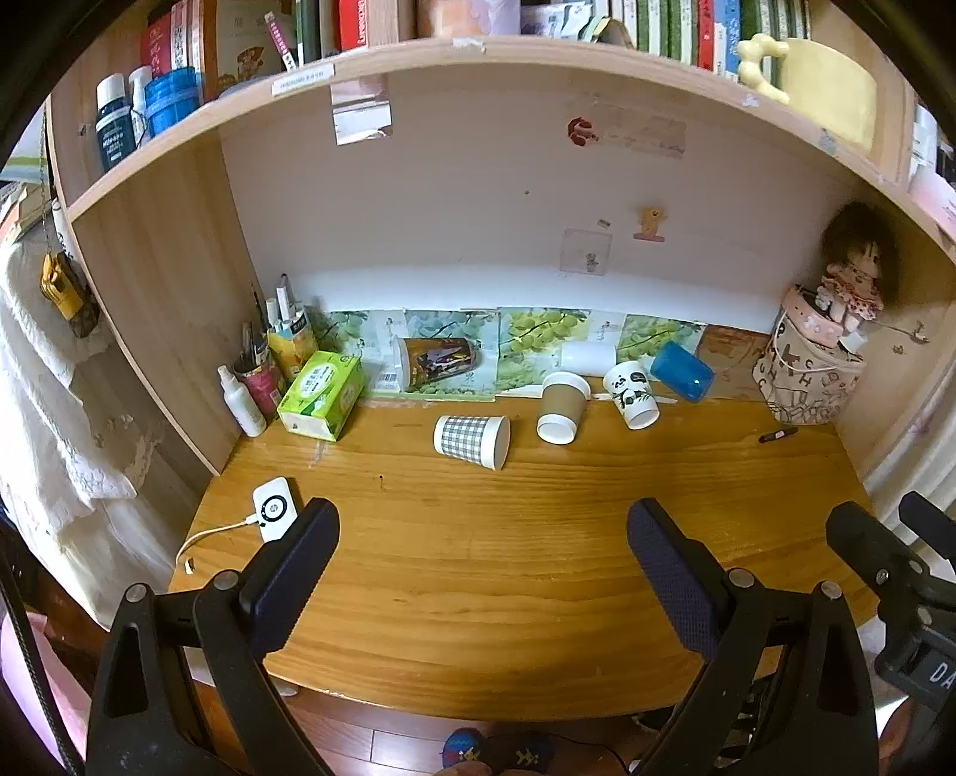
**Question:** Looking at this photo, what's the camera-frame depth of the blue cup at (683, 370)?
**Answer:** 21.4 inches

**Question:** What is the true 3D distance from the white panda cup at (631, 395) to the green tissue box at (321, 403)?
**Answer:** 17.4 inches

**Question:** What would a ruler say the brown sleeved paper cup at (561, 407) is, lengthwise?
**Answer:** 4.0 inches

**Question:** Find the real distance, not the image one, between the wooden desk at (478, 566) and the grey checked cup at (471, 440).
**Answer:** 6.0 inches

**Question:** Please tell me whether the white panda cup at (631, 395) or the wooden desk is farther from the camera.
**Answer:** The white panda cup

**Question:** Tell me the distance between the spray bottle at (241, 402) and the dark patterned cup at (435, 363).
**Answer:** 12.3 inches

